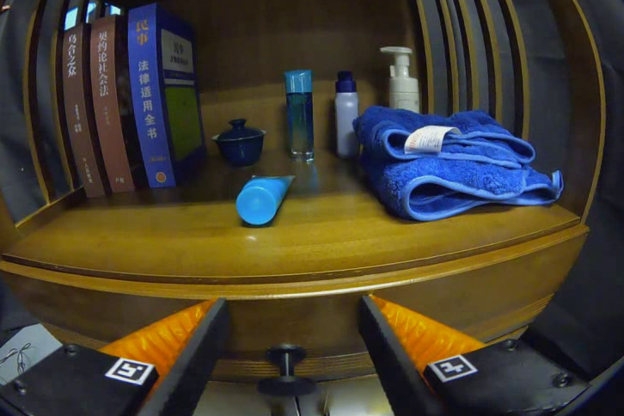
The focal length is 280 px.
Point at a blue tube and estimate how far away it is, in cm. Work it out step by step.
Pixel: (262, 198)
Edge pixels: (242, 189), (281, 206)
Apparent size = √((281 − 242)² + (206 − 189)²) = 43 px
True size ≈ 3.4 cm
Depth = focal length × true size / apparent size = 280 × 3.4 / 43 = 22.1 cm
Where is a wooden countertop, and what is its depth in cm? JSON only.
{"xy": [183, 238], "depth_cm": 20.7}
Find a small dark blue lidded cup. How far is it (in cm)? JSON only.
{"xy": [239, 141], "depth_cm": 37.6}
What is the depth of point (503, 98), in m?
0.253
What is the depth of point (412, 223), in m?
0.207
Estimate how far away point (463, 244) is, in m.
0.168
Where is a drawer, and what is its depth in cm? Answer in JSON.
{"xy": [303, 322], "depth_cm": 14.2}
